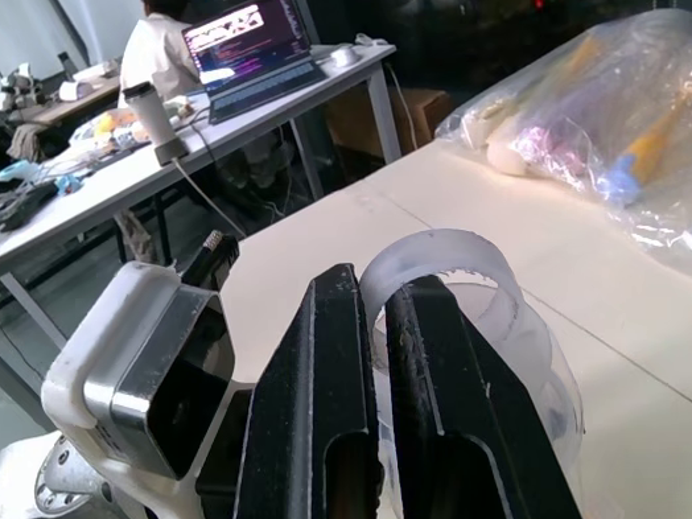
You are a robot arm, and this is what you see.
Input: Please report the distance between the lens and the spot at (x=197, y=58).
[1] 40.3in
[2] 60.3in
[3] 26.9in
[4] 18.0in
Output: 2
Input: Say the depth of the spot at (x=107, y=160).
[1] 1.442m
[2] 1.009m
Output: 1
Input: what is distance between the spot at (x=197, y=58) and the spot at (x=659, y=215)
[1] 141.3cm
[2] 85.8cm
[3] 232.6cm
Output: 1
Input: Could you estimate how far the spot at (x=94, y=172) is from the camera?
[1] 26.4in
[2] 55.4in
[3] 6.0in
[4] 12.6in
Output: 2
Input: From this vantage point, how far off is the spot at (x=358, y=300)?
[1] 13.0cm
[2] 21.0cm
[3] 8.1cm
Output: 3
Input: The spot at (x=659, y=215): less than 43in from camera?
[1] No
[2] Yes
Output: 2
